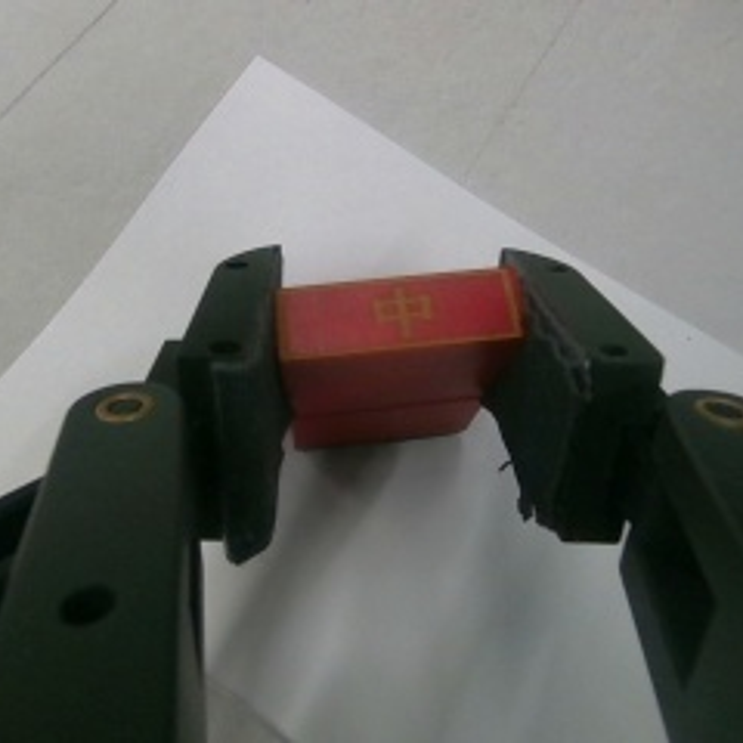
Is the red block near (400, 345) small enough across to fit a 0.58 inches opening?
no
